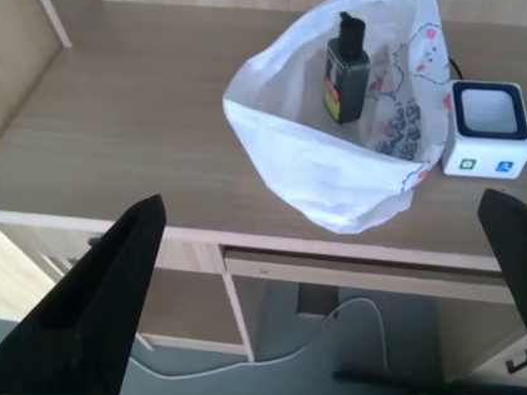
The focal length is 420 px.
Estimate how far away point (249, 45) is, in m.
0.691
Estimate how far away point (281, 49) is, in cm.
52.0
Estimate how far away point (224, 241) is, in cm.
49.5
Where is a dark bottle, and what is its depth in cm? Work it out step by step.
Position in the image: (347, 58)
Opposite edges: (343, 123), (351, 16)
Size in pixels = sqrt((351 - 343)^2 + (123 - 16)^2) = 107 px
Physical size: about 13.6 cm
Distance from the camera = focal length * physical size / size in pixels = 420 * 13.6 / 107 = 53.4 cm
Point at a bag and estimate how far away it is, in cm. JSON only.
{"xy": [345, 170], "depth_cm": 43.0}
